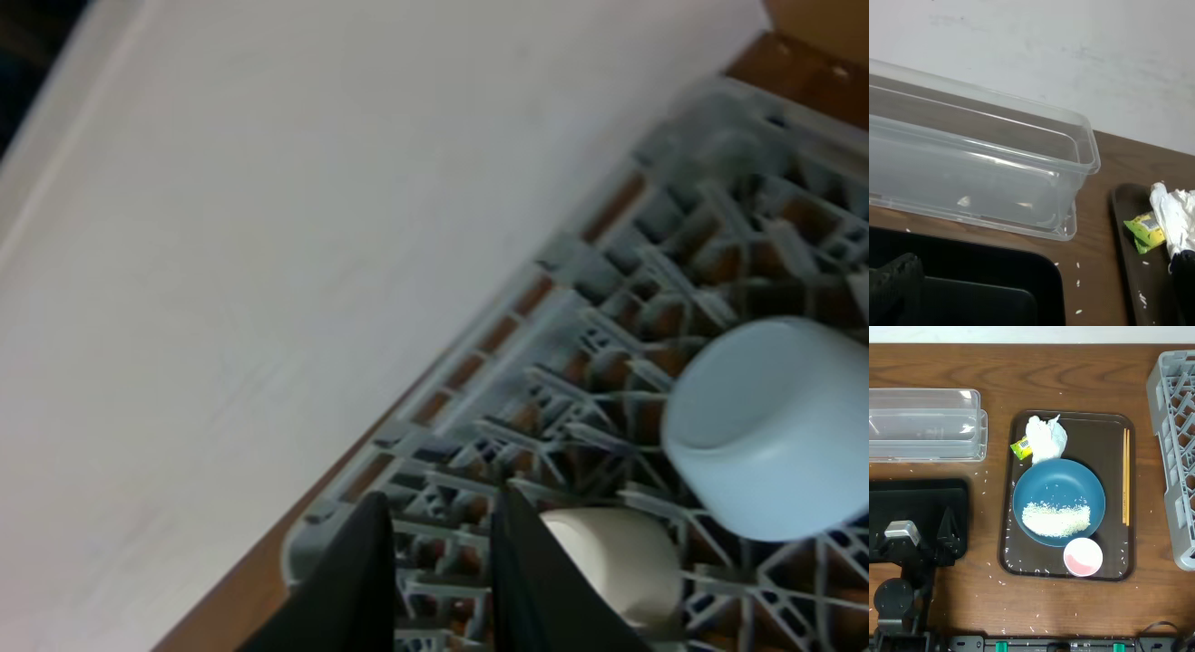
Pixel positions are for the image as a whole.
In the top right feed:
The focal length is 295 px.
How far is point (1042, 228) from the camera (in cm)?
33.5
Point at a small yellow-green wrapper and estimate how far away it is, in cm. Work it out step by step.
Position in the image: (1144, 230)
Edge pixels: (1137, 215), (1153, 248)
Apparent size = √((1153 − 1137)² + (248 − 215)²) = 37 px
Physical size ≈ 4.3 cm
Distance = focal length × physical size / apparent size = 295 × 4.3 / 37 = 34.3 cm
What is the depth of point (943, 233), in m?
0.297
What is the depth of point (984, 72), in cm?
57.0
